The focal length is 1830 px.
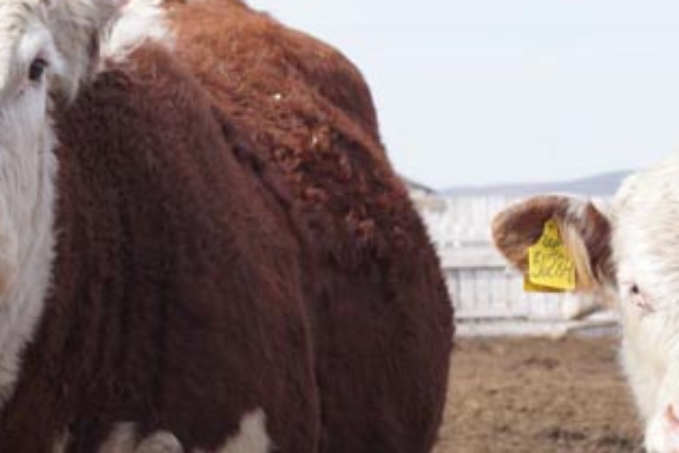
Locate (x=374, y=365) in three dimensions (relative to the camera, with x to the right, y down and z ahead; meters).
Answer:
(0.10, 0.38, 5.04)

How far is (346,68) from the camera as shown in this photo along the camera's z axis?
20.7ft

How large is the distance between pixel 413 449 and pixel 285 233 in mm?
1121

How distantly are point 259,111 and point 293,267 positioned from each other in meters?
0.79

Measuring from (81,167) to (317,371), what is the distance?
3.28 feet

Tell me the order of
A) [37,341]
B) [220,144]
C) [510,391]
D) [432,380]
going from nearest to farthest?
[37,341], [220,144], [432,380], [510,391]

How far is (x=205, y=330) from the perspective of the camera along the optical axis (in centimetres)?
397

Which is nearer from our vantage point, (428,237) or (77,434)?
(77,434)

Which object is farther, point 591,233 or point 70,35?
point 591,233

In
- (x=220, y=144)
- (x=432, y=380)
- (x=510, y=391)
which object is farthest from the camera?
(x=510, y=391)

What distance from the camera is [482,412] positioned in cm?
1372

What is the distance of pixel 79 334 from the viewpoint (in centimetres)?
381

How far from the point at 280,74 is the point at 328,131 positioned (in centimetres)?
31

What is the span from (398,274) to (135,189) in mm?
1426

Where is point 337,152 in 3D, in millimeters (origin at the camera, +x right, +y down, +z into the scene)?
(-6, -213, 5313)

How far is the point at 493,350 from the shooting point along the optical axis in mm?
18387

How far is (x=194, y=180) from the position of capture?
4.21m

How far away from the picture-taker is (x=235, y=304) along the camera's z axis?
4.07 metres

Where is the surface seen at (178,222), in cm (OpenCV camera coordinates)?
(-36, -1, 409)

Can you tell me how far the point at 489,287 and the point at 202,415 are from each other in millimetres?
18675

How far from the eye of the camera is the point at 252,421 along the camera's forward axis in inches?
157

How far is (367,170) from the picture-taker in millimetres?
5480

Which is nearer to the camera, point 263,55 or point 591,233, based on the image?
point 591,233
